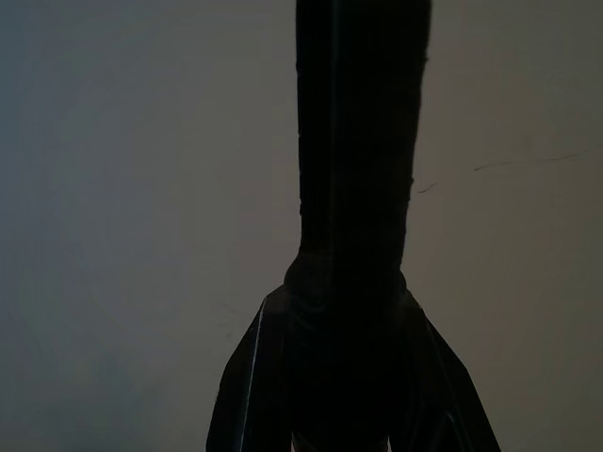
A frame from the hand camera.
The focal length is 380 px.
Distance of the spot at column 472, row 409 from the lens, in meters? 0.064 m
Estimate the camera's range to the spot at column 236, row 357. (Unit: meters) 0.072 m
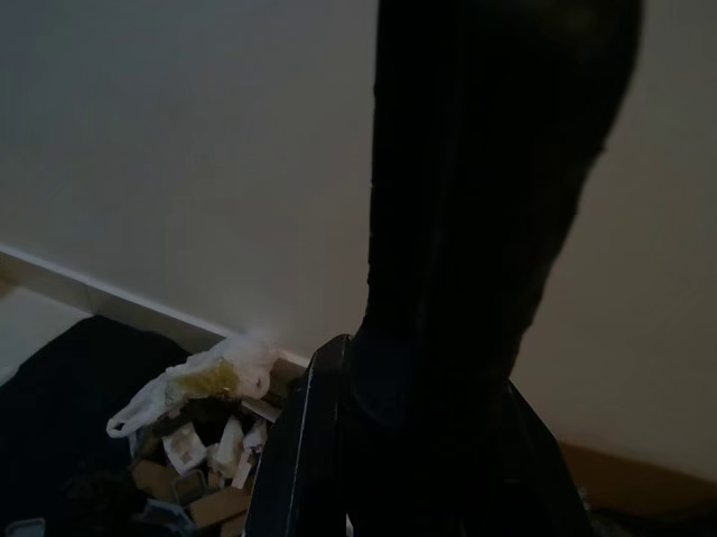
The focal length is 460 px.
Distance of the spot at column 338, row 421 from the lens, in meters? 0.068 m
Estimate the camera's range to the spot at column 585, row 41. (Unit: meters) 0.061 m
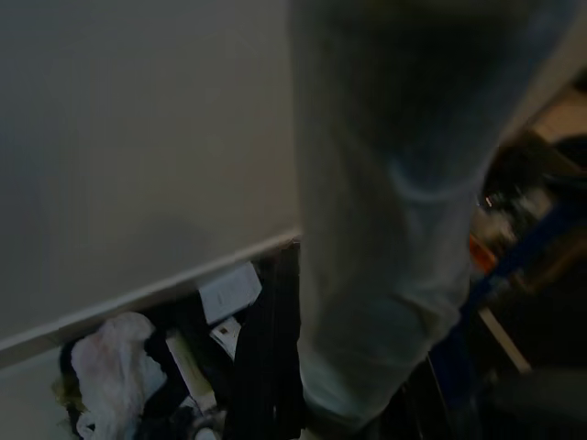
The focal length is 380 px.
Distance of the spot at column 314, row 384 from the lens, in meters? 0.063 m
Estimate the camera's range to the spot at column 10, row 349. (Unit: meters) 0.611 m
